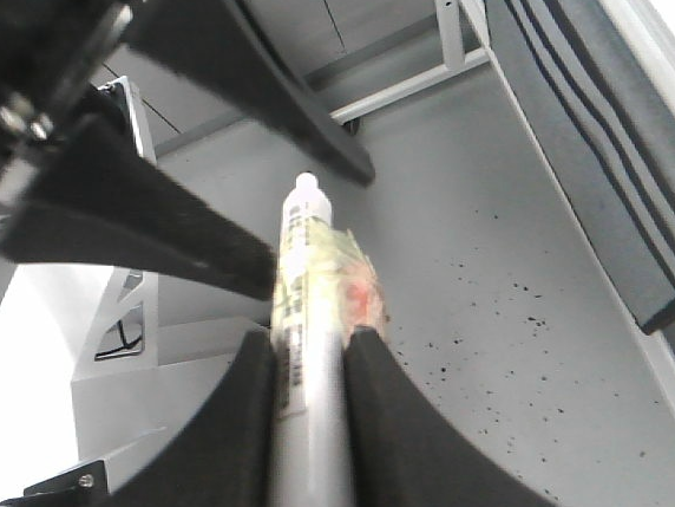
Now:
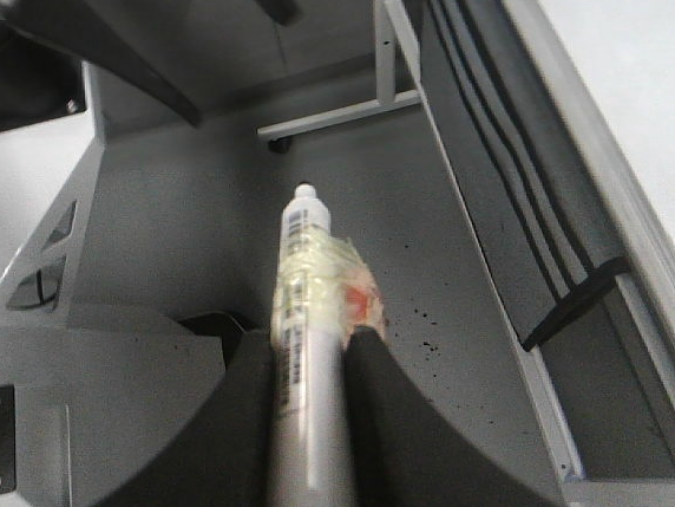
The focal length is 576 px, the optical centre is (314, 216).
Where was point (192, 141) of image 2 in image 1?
[260, 138]
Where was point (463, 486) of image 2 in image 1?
on the gripper
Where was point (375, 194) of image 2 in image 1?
[455, 165]
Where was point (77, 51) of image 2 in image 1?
moved
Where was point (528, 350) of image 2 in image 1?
[648, 333]
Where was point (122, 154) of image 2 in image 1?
[192, 163]
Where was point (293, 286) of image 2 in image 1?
moved
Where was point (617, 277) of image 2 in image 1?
out of view
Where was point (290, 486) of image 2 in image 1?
moved
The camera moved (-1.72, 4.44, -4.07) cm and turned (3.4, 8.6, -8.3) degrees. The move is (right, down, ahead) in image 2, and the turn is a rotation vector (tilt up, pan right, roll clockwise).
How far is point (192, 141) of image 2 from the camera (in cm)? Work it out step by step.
Match in image 1: (260, 138)
Lens distortion: small
With the camera's turn undone = (260, 138) rotated by (-3.4, -8.6, 8.3) degrees = (182, 158)
Parallax in y = 158 - 141 = 17 px
Pixels from centre = 158 - 216 = -58 px
Depth = (focal length · move down - pixels from centre · move ahead) / parallax = (576 · 4.44 - (-58) · (-4.07)) / 17 = (2557.44 - 236.06) / 17 = 2321.38 / 17 = 136.6 cm
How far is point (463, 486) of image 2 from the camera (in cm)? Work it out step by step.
Match in image 1: it moves with the camera, so can't triangulate
Depth by eye ≈ 6.5 cm
